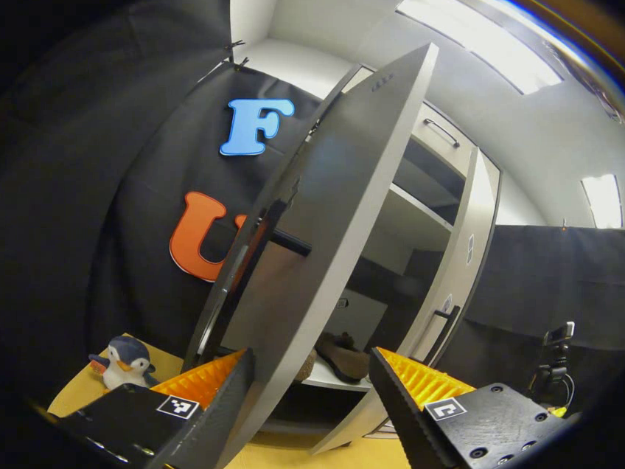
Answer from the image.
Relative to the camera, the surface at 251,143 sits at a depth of 80.6 centimeters.
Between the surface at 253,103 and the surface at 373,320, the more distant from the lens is the surface at 253,103.
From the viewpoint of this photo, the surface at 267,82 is 82.3 centimeters away.
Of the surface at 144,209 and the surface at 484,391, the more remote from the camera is the surface at 144,209.
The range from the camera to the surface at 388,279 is 72.3 centimeters.
